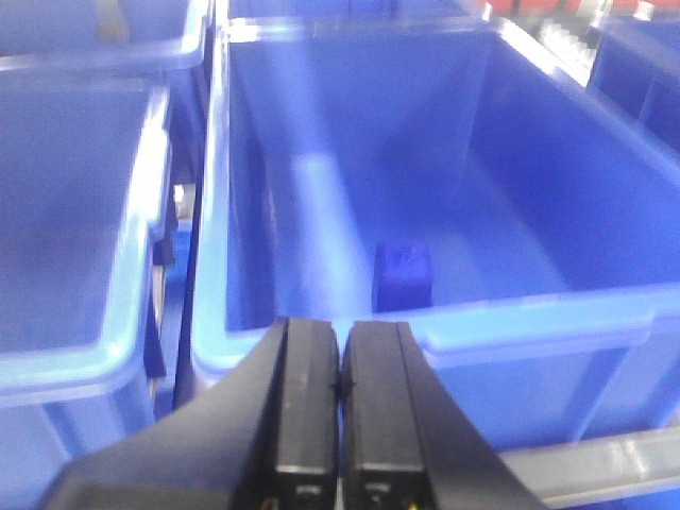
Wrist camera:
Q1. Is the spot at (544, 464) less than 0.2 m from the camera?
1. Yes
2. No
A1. 2.

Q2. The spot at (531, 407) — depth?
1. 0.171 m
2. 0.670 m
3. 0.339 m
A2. 3.

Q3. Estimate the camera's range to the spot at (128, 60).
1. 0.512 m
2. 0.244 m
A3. 1.

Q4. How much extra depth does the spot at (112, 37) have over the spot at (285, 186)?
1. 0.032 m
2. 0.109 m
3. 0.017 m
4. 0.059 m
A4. 2.

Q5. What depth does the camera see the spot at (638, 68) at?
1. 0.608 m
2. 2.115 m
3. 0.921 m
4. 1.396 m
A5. 1.

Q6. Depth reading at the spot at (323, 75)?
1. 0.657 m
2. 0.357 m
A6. 1.

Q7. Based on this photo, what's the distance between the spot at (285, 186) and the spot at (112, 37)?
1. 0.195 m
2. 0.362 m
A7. 2.

